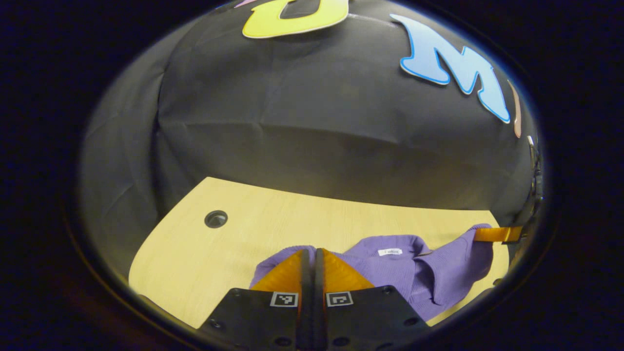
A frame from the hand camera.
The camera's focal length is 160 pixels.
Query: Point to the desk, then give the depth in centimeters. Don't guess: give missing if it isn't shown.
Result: (204, 254), 21.0 cm
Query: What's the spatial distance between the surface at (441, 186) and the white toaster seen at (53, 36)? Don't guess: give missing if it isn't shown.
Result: missing
